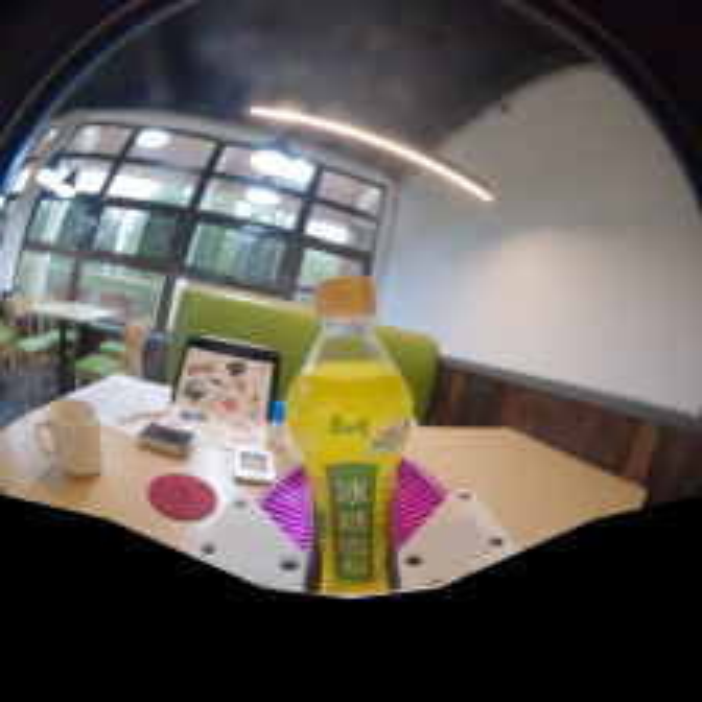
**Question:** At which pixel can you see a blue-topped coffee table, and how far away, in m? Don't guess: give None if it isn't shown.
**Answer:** None

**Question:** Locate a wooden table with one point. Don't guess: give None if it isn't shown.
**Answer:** (518, 471)

